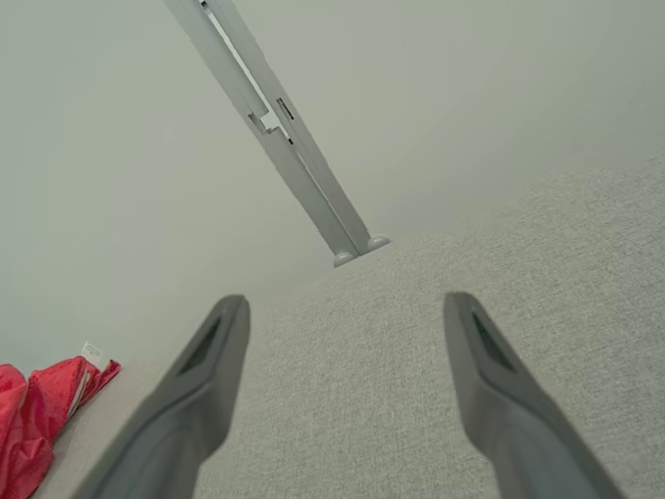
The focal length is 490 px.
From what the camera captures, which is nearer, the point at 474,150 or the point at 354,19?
the point at 354,19

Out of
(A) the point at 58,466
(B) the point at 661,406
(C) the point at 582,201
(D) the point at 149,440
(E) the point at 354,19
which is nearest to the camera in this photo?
(D) the point at 149,440

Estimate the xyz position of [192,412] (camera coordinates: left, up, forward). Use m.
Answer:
(0.023, -0.027, 0.081)

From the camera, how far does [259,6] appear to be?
25.92 inches

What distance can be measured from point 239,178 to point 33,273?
481 mm

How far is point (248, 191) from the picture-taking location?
2.615ft

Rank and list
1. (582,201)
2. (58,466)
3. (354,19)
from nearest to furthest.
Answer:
(582,201) < (58,466) < (354,19)

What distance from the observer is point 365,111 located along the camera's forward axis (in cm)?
71.1

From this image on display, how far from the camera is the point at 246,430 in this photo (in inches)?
13.40

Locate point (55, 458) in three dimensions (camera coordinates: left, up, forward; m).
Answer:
(0.277, -0.209, 0.476)

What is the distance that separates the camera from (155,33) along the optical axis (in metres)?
0.691

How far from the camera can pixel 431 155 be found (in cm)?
73.2

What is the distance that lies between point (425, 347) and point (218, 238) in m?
0.598

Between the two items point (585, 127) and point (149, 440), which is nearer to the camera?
point (149, 440)

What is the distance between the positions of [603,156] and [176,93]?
577 mm

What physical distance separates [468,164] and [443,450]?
21.92 inches

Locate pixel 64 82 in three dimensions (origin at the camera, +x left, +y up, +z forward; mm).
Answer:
(403, 251, 739)

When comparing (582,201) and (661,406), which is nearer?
(661,406)

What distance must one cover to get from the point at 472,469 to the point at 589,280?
13.4 centimetres

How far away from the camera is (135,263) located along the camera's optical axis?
89.4cm

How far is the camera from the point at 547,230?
1.146 ft

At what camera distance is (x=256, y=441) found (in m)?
0.324

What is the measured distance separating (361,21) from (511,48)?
19.7cm
